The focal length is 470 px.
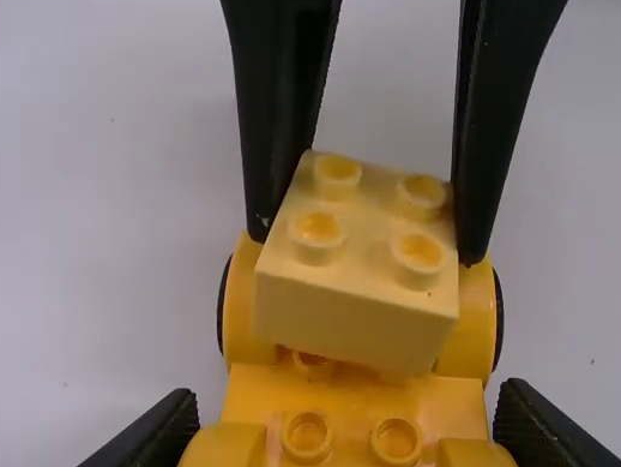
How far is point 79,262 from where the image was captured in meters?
0.145

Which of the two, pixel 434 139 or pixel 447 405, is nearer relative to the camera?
pixel 447 405

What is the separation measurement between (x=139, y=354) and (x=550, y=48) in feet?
0.745

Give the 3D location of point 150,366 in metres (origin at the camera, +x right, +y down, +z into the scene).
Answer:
(-0.041, 0.034, 0.120)

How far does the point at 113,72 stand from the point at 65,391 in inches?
6.17

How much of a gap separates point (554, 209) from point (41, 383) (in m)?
0.158

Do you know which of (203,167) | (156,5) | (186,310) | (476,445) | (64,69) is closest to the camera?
(476,445)

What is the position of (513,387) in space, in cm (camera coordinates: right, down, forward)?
(3.8, 2.9, 8.6)

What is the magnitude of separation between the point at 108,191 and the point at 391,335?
0.413 feet

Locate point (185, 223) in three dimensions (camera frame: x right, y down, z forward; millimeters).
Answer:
(-40, -3, 153)

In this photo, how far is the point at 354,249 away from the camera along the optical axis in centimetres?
7.8

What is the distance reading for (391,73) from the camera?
0.212m

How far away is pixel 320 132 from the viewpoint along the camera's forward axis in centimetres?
18.4

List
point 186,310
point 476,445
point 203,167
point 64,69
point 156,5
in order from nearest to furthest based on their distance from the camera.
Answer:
1. point 476,445
2. point 186,310
3. point 203,167
4. point 64,69
5. point 156,5

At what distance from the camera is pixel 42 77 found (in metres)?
0.220

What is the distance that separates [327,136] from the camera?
0.182m

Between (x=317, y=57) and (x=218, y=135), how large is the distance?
8.2 cm

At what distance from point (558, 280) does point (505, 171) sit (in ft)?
0.239

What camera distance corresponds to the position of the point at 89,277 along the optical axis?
5.53 inches

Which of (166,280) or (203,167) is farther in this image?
(203,167)

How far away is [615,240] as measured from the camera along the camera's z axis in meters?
0.141

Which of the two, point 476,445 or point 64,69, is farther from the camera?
point 64,69

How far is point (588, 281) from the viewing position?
13.1 cm
